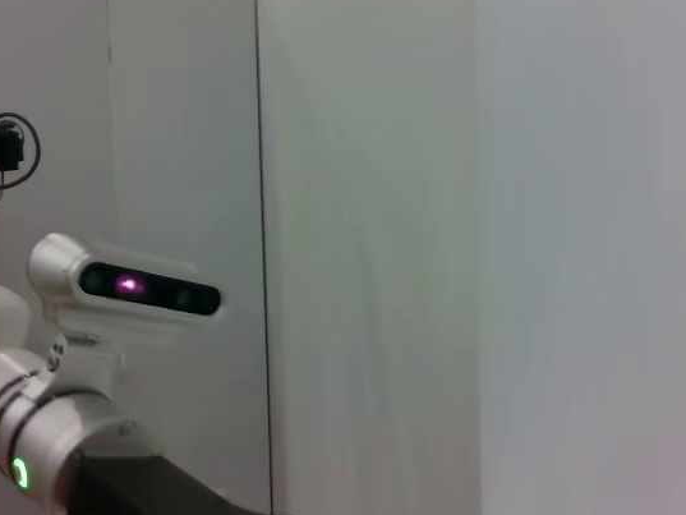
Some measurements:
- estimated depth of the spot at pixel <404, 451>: 1.16 metres
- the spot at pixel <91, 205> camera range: 1.56 metres
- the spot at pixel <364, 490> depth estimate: 1.29 metres
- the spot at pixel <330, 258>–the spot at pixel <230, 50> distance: 0.56 metres
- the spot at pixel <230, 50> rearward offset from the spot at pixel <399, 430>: 0.48 metres
